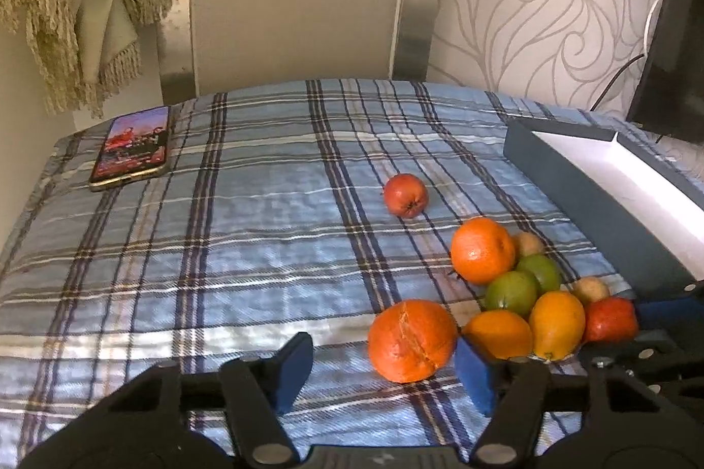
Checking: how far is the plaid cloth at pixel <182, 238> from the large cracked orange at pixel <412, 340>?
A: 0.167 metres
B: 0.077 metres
A
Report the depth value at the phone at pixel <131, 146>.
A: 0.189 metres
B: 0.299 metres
B
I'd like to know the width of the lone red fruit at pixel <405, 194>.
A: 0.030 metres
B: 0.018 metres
A
